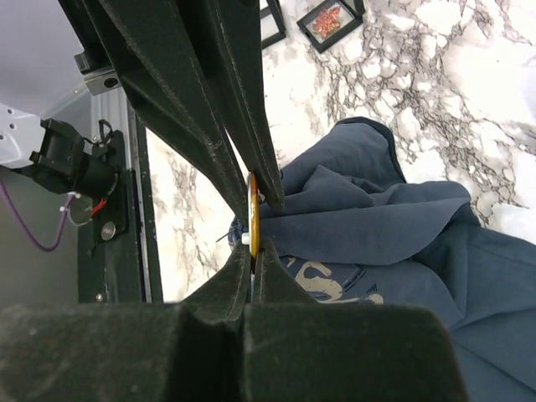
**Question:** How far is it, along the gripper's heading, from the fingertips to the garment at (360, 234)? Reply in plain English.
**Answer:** In the pointing direction, the distance still to close between the jaws and the garment at (360, 234) is 3.2 cm.

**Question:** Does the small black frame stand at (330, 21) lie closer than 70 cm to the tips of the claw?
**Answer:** yes

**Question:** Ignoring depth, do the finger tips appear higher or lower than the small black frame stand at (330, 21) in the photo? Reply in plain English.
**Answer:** The finger tips are lower in the photo.

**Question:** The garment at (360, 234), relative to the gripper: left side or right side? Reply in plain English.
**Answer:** With respect to the fingers, the garment at (360, 234) is located on the right.

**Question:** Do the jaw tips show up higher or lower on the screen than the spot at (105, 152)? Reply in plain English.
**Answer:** The jaw tips are lower in the 2D image.

